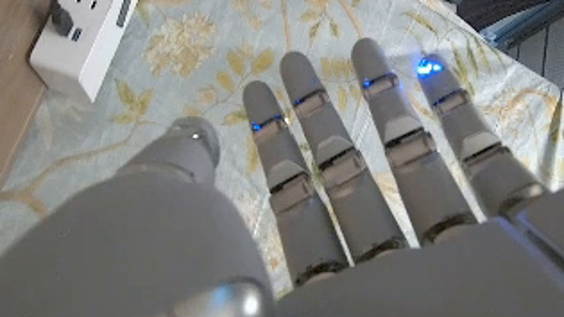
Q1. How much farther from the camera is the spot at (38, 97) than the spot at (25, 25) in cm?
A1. about 6.8 cm

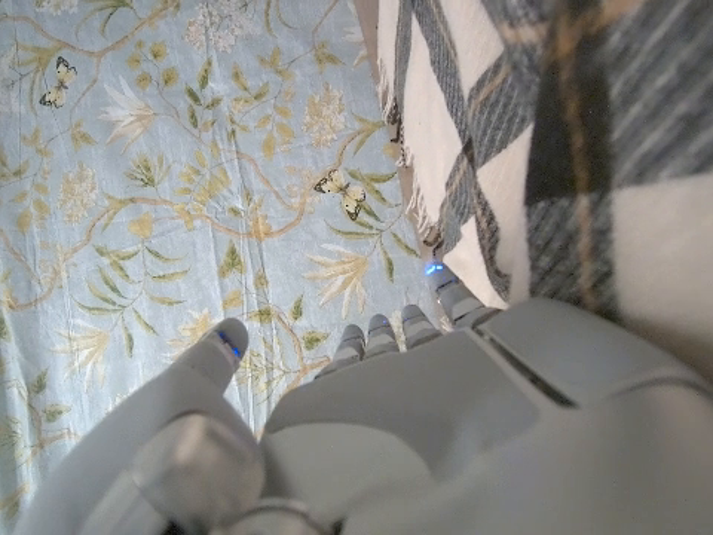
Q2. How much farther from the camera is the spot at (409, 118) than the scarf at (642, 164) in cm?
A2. about 30.5 cm

